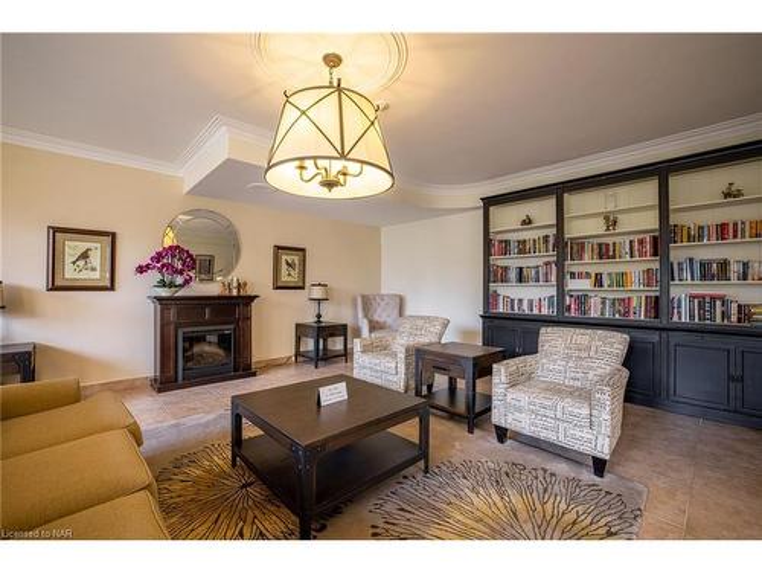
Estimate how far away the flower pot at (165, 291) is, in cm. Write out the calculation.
Endpoints: (152, 289), (182, 289)
True span ≈ 33.5 cm
Apparent span = 182 - 152 = 30 px
Focal length ≈ 340 px
Depth = focal length * true span / apparent span = 340 * 33.5 / 30 = 379.7 cm
